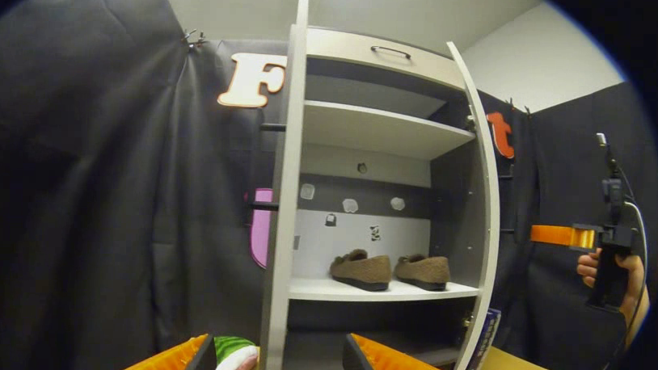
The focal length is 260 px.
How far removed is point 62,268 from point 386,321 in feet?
2.96

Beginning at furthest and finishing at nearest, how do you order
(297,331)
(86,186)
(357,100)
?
1. (357,100)
2. (297,331)
3. (86,186)

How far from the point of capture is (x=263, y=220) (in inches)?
29.69

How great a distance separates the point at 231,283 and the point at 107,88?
0.73 meters

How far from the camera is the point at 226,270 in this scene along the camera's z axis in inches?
27.65

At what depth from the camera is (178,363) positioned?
0.08 metres

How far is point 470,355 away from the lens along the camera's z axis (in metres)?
0.41

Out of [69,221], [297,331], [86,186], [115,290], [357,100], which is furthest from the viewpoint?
[357,100]

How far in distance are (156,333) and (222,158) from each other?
0.67m

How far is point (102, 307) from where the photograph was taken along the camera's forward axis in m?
0.38

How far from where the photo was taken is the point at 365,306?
2.276ft

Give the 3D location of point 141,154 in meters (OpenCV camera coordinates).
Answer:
(-0.524, -0.124, 0.596)

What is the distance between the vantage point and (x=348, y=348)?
0.404 feet

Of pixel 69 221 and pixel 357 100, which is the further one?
pixel 357 100

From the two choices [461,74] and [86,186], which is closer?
[86,186]

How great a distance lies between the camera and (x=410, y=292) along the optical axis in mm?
480

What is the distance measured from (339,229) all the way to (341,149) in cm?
27.2

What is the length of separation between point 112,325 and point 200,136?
70.3 centimetres

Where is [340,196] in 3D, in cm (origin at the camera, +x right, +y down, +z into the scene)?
(3.5, 3.8, 75.5)

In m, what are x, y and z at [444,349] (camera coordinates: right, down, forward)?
(0.329, 0.448, 0.489)

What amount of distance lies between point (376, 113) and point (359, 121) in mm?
58

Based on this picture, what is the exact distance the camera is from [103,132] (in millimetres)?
428

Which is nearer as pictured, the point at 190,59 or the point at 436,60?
the point at 436,60
